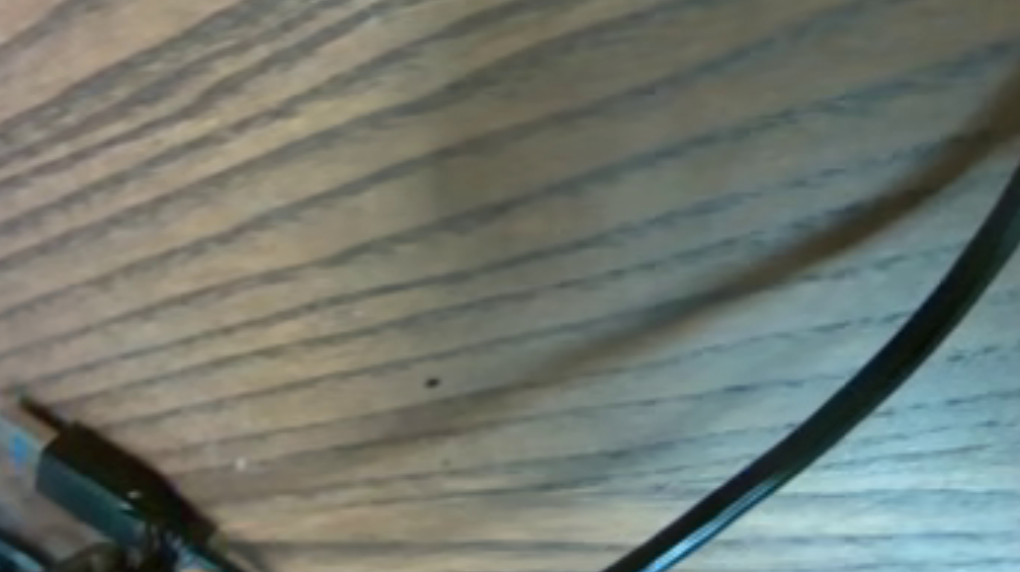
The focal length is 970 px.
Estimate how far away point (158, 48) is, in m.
0.149
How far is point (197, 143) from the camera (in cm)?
15.6
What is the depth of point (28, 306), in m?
0.182
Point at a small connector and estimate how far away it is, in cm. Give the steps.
Pixel: (93, 475)
Opposite edges: (78, 518), (124, 449)
Apparent size = √((124 - 78)² + (518 - 449)²) = 83 px
True size ≈ 1.6 cm
Distance = focal length · true size / apparent size = 970 · 1.6 / 83 = 18.7 cm
